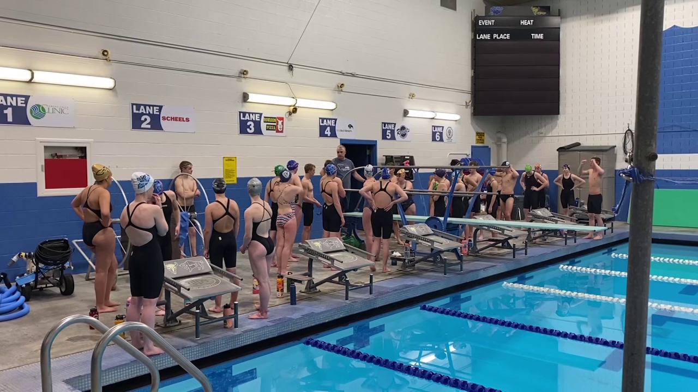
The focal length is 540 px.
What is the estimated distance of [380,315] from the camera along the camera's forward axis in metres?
6.92

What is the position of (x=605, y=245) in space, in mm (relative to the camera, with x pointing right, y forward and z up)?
(5962, 12492, -1149)

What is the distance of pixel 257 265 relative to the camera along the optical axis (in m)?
5.52

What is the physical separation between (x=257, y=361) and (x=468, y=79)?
12730 mm

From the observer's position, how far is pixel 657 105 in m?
2.02

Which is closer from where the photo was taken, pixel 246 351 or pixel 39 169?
pixel 246 351

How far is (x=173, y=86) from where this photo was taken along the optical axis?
9.37 m

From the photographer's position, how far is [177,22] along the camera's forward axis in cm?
940

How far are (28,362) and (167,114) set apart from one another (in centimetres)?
564

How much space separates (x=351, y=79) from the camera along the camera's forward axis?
12.6m

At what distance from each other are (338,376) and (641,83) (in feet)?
12.6

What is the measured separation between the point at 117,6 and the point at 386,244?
18.8ft

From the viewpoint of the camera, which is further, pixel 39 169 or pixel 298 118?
pixel 298 118

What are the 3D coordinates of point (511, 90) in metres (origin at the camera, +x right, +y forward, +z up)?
(4.82, 15.88, 3.12)

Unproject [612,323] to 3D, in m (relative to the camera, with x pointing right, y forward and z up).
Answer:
(3.25, 6.61, -1.57)

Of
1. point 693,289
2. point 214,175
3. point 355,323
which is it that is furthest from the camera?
point 214,175

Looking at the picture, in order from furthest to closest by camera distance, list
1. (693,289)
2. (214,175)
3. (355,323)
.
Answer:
1. (214,175)
2. (693,289)
3. (355,323)

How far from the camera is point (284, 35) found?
11070mm

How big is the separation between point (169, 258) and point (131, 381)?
160cm

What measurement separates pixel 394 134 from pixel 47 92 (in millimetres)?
8105

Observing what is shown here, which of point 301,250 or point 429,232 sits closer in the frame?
point 301,250

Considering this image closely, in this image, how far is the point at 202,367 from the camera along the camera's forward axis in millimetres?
5094

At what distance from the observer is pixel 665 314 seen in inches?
277
